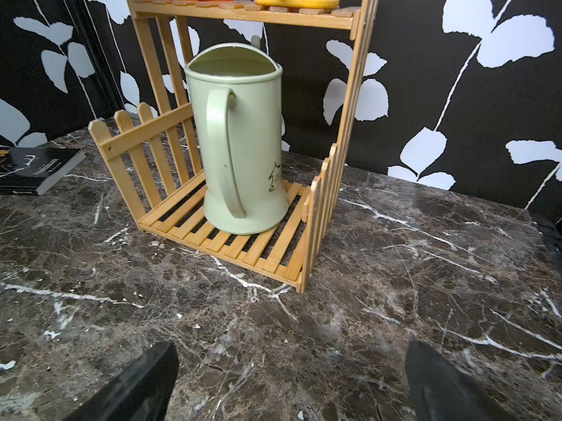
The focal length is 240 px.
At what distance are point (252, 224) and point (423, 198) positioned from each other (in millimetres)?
367

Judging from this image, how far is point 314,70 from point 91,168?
52.8cm

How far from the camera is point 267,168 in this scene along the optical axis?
1.044ft

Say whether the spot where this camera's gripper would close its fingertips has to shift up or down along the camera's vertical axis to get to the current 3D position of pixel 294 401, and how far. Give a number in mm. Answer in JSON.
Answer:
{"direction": "down", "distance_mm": 129}

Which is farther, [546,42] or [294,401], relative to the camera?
[546,42]

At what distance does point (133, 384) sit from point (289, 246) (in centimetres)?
31.8

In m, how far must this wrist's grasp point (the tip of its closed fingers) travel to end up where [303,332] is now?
0.212

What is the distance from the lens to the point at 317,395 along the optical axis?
24.0cm

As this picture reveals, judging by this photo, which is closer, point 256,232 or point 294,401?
point 294,401

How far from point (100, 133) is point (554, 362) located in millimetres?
611

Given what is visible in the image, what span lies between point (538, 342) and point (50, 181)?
0.830 m

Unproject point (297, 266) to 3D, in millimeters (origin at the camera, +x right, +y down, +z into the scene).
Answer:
(24, 75, 333)

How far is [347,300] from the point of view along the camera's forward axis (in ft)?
1.038

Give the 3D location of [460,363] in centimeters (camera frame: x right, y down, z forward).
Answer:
(20.7, 16.5, 26.1)

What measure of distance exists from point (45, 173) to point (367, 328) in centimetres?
65.3

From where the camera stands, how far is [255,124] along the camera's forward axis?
271mm

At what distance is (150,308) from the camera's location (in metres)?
0.306

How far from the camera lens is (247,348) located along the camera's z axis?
0.894 feet

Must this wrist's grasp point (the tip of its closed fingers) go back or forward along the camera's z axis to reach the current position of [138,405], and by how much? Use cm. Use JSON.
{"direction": "back", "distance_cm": 2.0}

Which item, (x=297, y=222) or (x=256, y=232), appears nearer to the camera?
(x=256, y=232)

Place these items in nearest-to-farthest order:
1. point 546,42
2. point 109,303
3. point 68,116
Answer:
point 109,303, point 546,42, point 68,116

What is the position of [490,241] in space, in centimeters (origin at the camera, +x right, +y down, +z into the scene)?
(36.6, 5.1, 39.9)

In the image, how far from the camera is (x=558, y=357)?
0.872ft

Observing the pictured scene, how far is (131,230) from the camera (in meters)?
0.404

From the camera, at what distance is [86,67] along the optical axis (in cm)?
69.8

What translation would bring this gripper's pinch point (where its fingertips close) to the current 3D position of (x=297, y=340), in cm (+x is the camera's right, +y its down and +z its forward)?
(1.7, 9.3, 18.6)

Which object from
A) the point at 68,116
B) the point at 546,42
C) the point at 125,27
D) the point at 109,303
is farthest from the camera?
the point at 68,116
